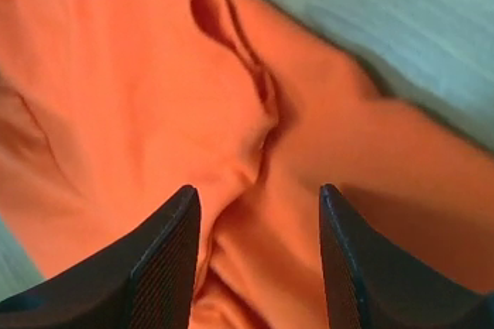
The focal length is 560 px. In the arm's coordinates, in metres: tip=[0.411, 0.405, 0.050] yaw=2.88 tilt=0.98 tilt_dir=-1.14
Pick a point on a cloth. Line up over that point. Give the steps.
Cloth: at (148, 78)
Going straight down, the gripper lands at: (311, 178)
Gap right in the image ≈ -0.073 m
Gap up in the image ≈ 0.026 m
Image right, in the arm's axes = (cos(yaw), sin(yaw)) = (cos(2.88), sin(2.88)) = (-0.966, 0.259)
Image up, in the arm's axes = (-sin(yaw), cos(yaw)) = (-0.259, -0.966)
Move = gap right * image right + gap up * image up = -0.073 * (-0.966, 0.259) + 0.026 * (-0.259, -0.966) = (0.064, -0.044) m
Target = tip + move = (0.411, 0.405) + (0.064, -0.044) = (0.475, 0.361) m
Distance to move = sqrt(0.064^2 + (-0.044)^2) = 0.078 m
Lined up before the move (within 0.02 m)? 0.078 >= 0.02, so no
